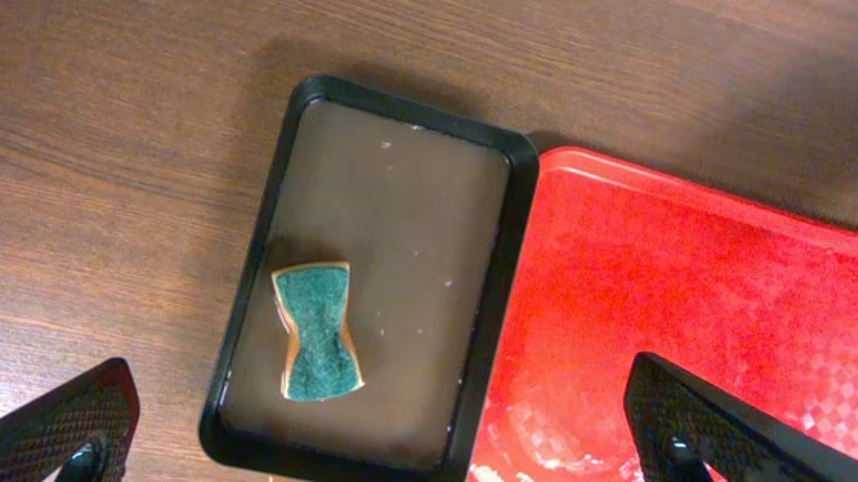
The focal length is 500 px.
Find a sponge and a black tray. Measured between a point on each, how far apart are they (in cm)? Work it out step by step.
Sponge: pixel (320, 376), depth ≈ 34.4 cm
Black tray: pixel (238, 450), depth ≈ 34.0 cm
Gap in the image plane ≈ 7.4 cm
Depth gap = 34.4 - 34.0 = 0.4 cm
Total distance = sqrt(gap in the image plane^2 + depth gap^2) = sqrt(7.4^2 + 0.4^2) = 7.4 cm
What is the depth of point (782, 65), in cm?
45.9
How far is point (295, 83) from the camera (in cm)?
38.6
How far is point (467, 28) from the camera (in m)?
0.412
